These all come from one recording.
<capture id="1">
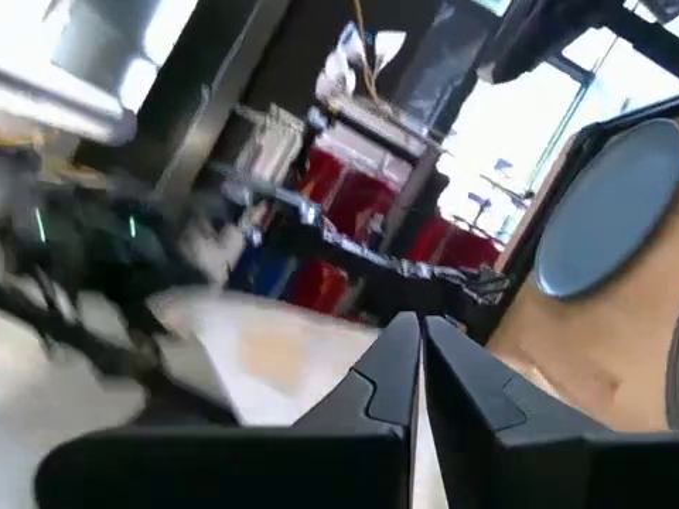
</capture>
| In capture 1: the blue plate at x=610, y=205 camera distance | 0.6 meters |
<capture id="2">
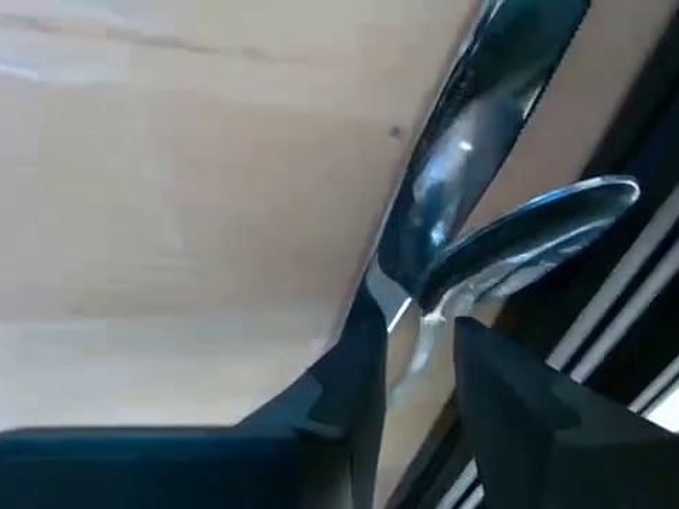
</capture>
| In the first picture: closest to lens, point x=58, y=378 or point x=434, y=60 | Point x=58, y=378 |
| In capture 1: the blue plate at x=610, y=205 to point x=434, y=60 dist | 2.6 meters |
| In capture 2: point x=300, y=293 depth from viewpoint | 0.1 meters |
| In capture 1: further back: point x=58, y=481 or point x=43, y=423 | Point x=43, y=423 |
